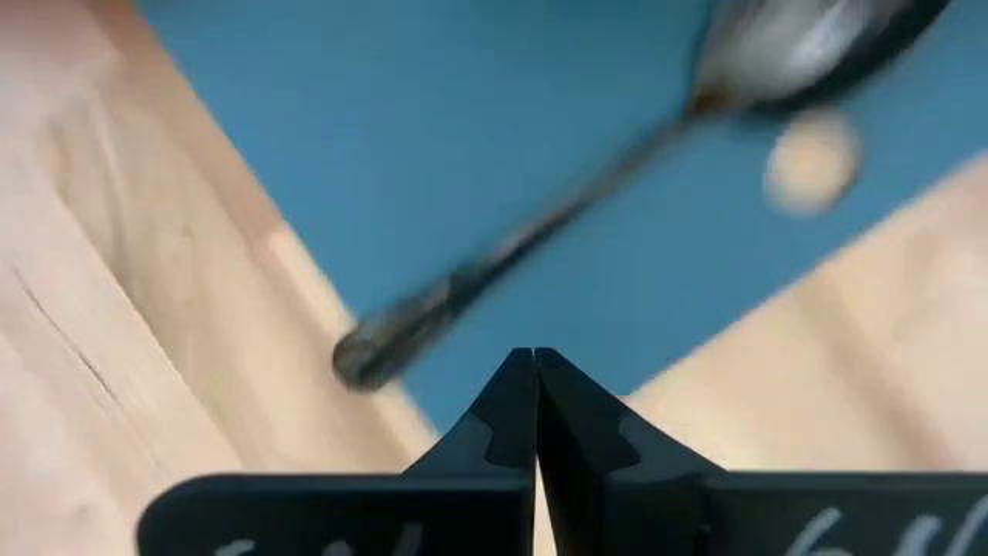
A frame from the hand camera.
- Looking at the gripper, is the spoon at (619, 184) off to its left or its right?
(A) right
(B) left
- A
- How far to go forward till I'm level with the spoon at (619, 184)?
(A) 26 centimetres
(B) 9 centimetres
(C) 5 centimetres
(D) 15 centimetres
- C
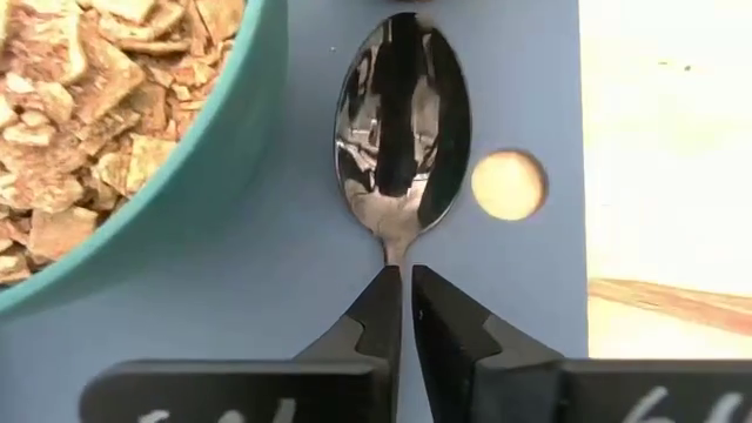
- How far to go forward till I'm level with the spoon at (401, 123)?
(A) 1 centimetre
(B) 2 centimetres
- B
